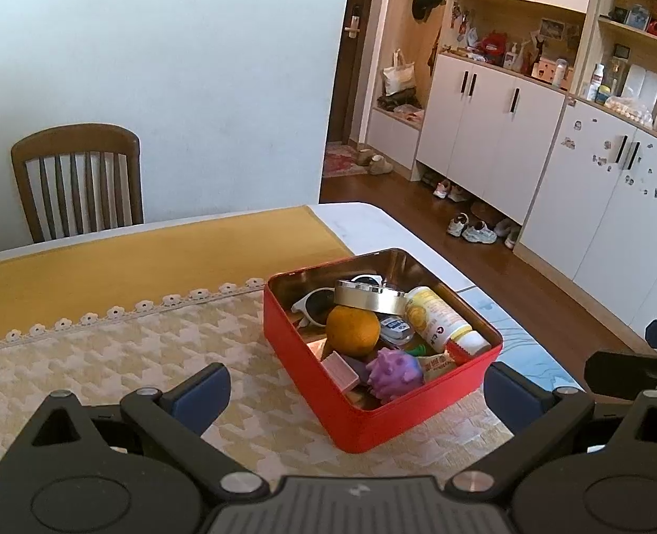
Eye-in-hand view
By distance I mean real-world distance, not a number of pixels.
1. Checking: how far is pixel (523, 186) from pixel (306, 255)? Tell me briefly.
approx 183 cm
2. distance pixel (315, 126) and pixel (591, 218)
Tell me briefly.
It's about 139 cm.
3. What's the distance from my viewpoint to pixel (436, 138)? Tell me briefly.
Roughly 246 cm from the viewpoint.
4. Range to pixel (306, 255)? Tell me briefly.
I'd estimate 54 cm.
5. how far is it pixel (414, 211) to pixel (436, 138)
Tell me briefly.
It's about 55 cm.
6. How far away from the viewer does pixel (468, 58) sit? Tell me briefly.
It's 210 cm away.
